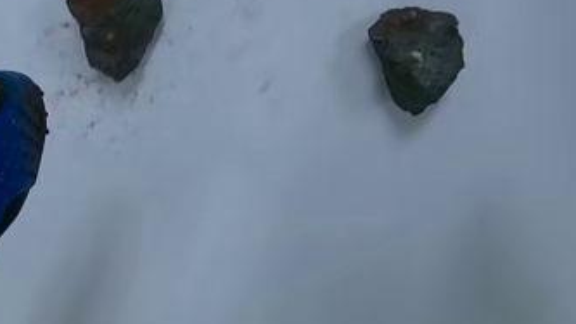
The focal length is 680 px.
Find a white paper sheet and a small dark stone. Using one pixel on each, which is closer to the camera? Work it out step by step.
White paper sheet: at (265, 285), depth ≈ 19.7 cm
Small dark stone: at (116, 11), depth ≈ 17.6 cm
Depths: 17.6 < 19.7
Answer: small dark stone
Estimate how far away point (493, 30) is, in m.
0.192
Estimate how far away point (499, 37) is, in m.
0.192
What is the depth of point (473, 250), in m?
0.197
